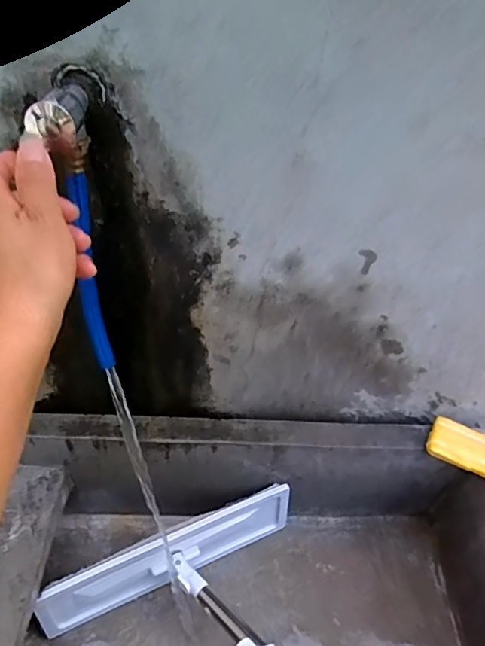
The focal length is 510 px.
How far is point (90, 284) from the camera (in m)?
0.433
